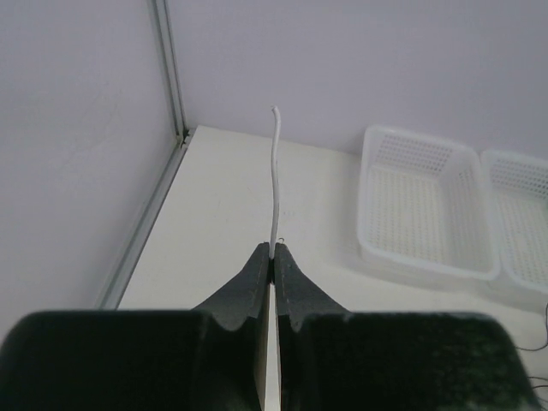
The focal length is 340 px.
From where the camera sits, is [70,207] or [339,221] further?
[339,221]

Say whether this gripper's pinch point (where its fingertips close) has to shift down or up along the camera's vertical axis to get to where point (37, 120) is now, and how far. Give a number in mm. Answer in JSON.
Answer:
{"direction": "up", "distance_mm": 135}

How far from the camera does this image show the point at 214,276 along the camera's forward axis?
2.154ft

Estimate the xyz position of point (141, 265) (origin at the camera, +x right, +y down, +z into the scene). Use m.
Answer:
(-0.243, 0.107, 0.666)

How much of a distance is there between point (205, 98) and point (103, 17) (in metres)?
0.324

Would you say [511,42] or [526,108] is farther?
[526,108]

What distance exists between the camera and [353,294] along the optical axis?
2.129ft

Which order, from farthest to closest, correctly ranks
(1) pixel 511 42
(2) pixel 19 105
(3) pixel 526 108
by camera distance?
1. (3) pixel 526 108
2. (1) pixel 511 42
3. (2) pixel 19 105

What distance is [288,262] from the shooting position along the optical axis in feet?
0.379

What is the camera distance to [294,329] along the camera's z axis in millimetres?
38

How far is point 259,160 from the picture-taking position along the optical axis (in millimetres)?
833

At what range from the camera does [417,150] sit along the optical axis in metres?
0.780

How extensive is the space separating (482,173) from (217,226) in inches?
23.54

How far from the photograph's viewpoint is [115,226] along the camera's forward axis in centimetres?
68.4

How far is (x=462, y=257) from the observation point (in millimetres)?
671

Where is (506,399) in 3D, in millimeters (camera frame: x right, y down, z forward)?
(20, 15, 27)

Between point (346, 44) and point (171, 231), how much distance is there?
0.516 meters

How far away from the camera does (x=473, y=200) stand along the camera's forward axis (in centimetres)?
70.1

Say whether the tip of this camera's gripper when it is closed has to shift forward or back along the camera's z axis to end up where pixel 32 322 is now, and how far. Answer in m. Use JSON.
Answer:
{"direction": "back", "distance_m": 0.116}

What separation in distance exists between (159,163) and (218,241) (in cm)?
26.9

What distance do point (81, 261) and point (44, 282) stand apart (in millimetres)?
87

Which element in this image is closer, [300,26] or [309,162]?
[300,26]

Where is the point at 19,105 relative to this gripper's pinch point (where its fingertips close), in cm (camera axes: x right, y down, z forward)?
(-28.7, -14.4, 24.8)

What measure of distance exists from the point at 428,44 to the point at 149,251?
0.672m

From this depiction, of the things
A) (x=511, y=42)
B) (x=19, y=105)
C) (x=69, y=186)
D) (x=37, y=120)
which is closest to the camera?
(x=19, y=105)

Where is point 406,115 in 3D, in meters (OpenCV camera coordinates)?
(0.320, -0.217, 0.731)

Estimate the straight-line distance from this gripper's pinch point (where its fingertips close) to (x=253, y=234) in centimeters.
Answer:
56.5
